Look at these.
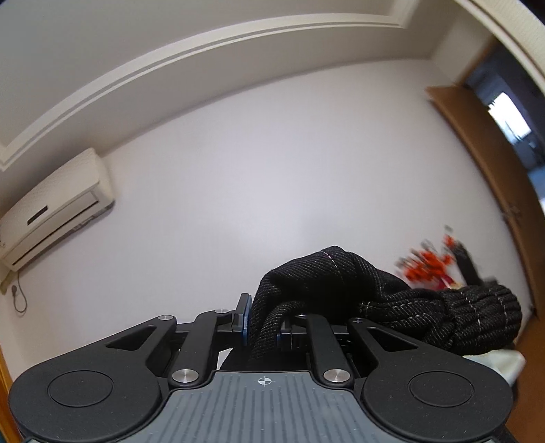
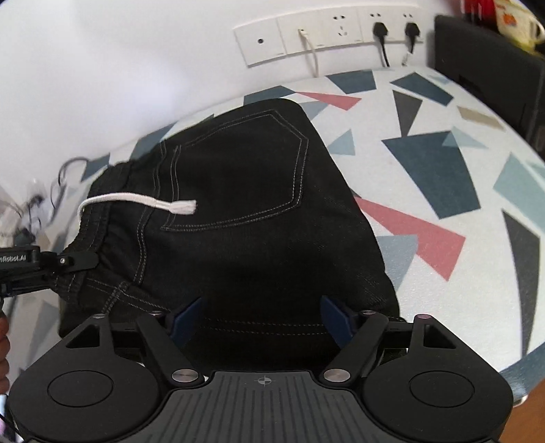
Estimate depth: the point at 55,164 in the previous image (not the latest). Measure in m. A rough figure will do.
1.1m
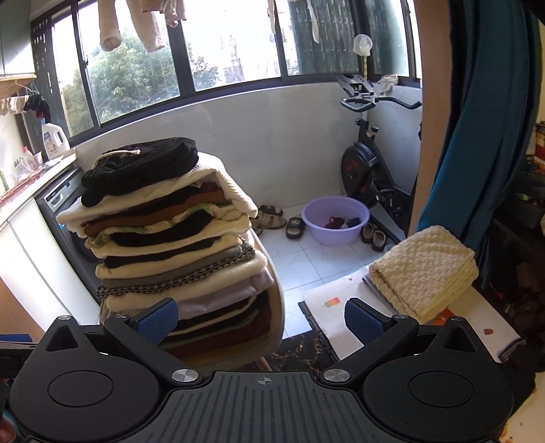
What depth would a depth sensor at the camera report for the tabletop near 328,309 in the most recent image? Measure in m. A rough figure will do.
0.7m
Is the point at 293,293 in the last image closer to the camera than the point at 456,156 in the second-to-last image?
nope
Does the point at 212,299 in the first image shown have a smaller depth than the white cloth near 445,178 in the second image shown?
nope
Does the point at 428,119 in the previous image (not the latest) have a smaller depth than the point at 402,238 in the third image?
yep
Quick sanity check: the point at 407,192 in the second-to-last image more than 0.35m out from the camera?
nope
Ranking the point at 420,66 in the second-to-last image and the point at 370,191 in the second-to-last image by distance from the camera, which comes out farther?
the point at 420,66 in the second-to-last image
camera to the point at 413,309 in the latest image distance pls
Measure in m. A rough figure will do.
0.5m
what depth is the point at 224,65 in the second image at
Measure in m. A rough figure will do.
0.5m
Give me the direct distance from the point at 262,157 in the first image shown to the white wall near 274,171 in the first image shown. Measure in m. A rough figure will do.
0.1m
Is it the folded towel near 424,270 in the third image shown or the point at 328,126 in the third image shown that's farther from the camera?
the point at 328,126 in the third image shown
